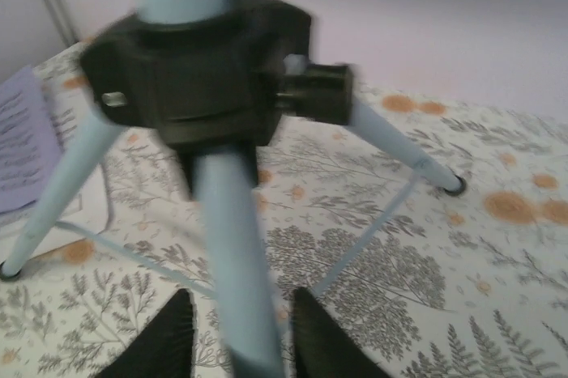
1. need to line the fingers up with the stand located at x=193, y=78, which way, left or right?
left
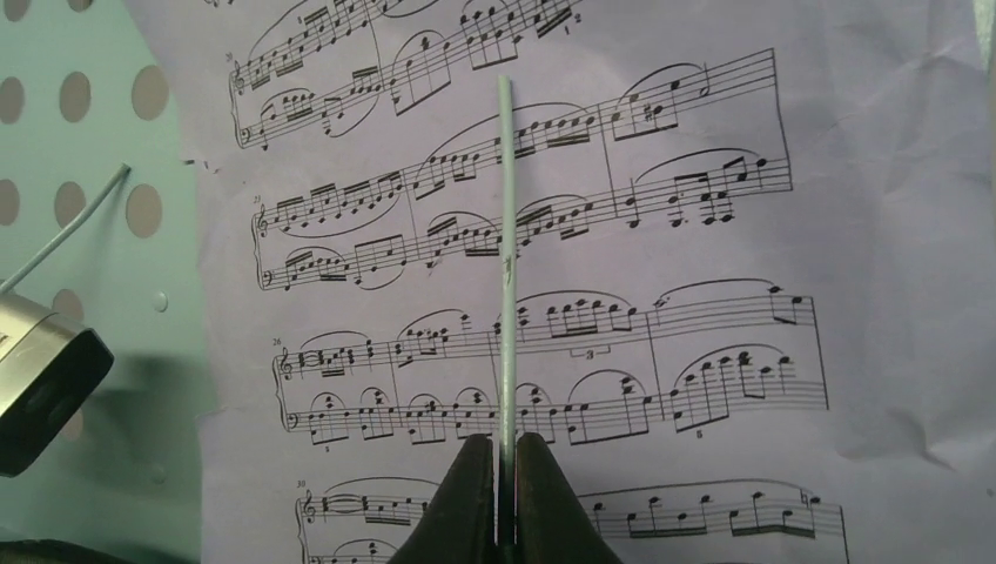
2. need to line the fingers up with the white page, which way, left or right?
right
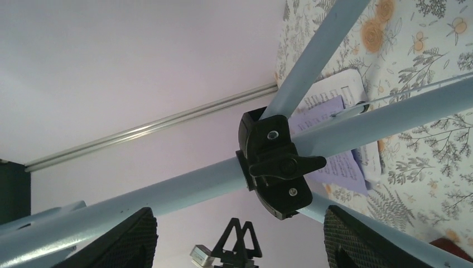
3. need to line the fingers up with the white page located at x=343, y=84, which way, left or right?
right
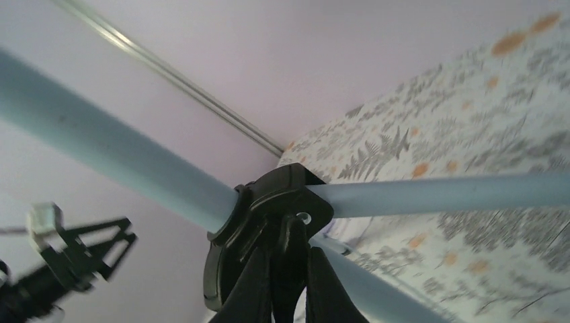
4. need to line the fingers up with the stand located at x=42, y=108, which way, left or right?
left
